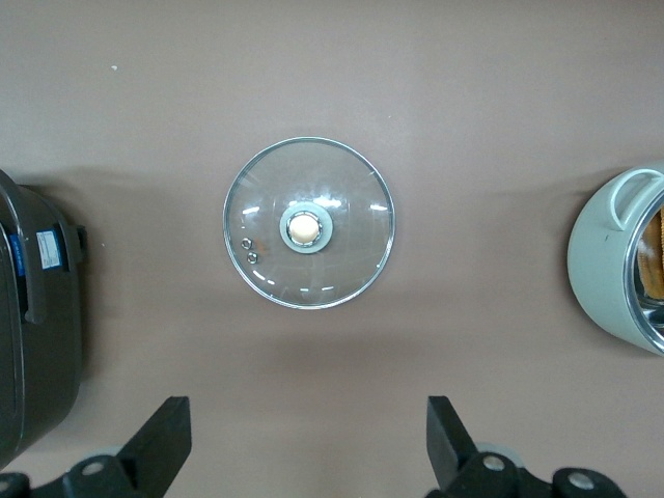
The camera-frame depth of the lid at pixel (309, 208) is 531 millimetres.
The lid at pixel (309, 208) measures 237 millimetres across.
